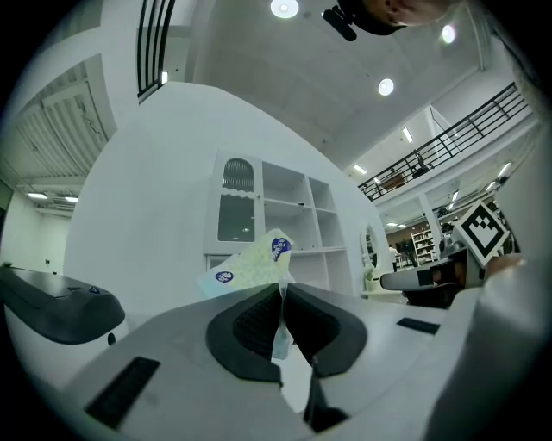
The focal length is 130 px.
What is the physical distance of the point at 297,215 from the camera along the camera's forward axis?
1.045 meters

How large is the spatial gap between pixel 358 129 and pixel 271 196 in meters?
5.586

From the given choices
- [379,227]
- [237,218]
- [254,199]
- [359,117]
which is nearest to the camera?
[237,218]

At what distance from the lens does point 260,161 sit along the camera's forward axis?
0.837 m

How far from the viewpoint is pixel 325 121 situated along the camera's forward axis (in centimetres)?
397.4

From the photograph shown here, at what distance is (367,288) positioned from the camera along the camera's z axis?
1224 millimetres

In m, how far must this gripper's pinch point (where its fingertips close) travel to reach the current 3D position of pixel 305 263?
0.994

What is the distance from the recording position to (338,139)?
4857 millimetres

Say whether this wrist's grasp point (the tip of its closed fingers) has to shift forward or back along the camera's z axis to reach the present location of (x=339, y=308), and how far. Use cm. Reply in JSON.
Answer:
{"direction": "back", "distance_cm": 4.5}

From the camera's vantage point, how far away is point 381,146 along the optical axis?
4.390 metres

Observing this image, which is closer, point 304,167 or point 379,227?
point 304,167

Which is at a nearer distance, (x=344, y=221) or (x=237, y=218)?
(x=237, y=218)

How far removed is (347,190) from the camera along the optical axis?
188.8cm

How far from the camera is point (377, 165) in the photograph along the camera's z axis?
476.4 cm

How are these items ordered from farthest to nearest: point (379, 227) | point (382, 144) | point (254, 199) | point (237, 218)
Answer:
point (382, 144) → point (379, 227) → point (254, 199) → point (237, 218)

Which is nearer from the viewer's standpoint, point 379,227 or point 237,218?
point 237,218

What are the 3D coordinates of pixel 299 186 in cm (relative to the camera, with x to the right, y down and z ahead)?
(18.6, -28.5, 108.3)

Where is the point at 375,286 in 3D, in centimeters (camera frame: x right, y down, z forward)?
(106.6, 73.0, 113.6)

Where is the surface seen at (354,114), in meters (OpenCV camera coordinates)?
(2.847, -3.891, 3.626)

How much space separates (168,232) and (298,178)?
102.6 cm

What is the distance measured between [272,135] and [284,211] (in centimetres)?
114.4

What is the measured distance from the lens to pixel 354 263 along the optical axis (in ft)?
4.360

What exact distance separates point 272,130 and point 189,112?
40.33 inches

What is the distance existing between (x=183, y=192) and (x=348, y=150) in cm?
611.0

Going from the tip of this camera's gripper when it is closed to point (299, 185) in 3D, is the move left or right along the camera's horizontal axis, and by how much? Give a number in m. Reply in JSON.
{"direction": "right", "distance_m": 0.178}

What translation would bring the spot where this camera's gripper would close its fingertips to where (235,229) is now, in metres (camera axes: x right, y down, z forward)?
(-0.210, -0.006, 0.501)

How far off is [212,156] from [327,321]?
1.225 meters
